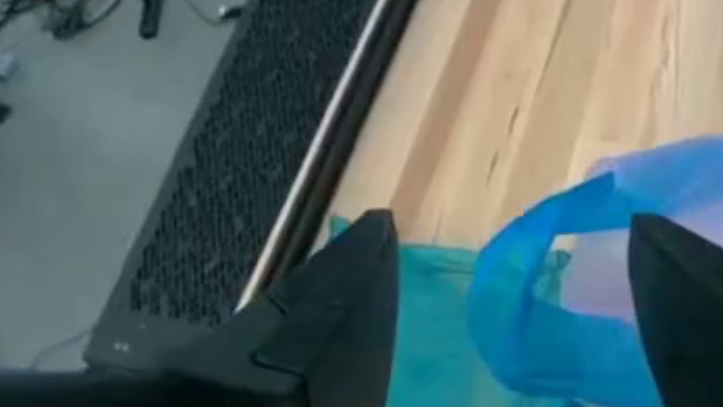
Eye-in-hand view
1. is the teal-green bag seen at 447,395 on the gripper's right side
Answer in JSON.
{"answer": false}
2. Please estimate how far the teal-green bag seen at 447,395 lies ahead of the gripper tips along its pointing axis. (in cm) Answer in JSON.
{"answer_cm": 23.5}
